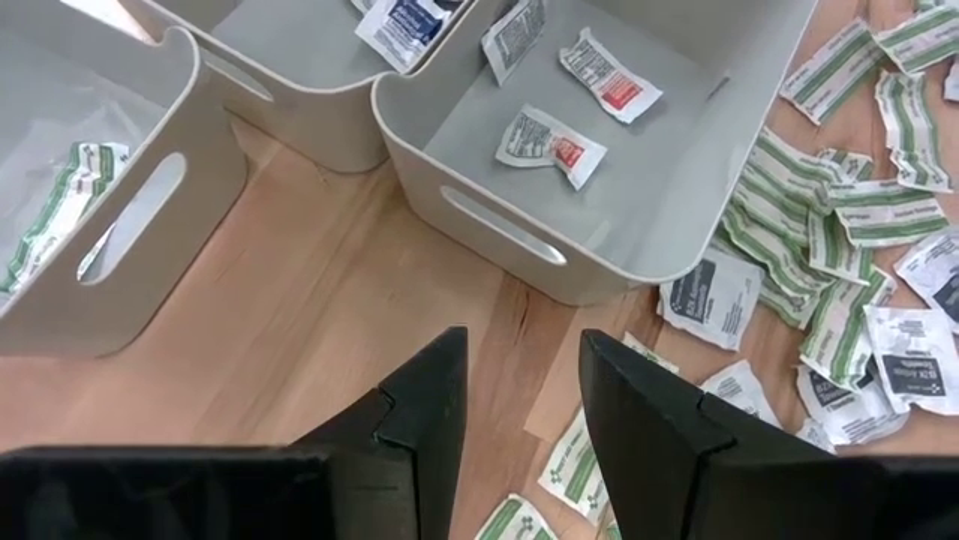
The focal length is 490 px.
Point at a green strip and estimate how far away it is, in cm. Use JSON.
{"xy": [511, 507], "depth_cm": 21.7}
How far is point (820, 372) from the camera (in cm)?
24.1
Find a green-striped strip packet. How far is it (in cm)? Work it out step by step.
Location: (817, 89)
Edges: (817, 52), (853, 91)
Span in pixels = √((853 − 817)² + (91 − 52)²) = 53 px
Real span ≈ 3.4 cm
Depth = focal length × real span / span in pixels = 490 × 3.4 / 53 = 31.4 cm
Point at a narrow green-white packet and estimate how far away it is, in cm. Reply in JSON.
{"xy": [887, 212], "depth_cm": 28.2}
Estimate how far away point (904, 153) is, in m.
0.30
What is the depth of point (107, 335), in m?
0.20
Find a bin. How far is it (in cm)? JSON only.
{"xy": [98, 87], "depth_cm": 25.0}
